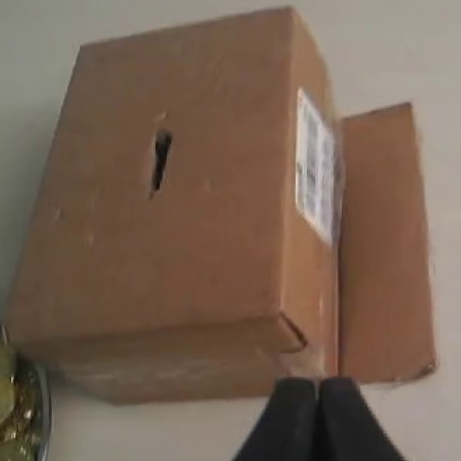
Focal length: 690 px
(1) Please estimate the fingertips' distance from the box at pixel column 177, row 279.
Solution: About 192 millimetres.
(2) how far left-right is the white barcode label relative to the hand
Solution: Right 4 millimetres.
(3) tcp to the white barcode label along the approach axis, how far
Solution: About 264 millimetres.
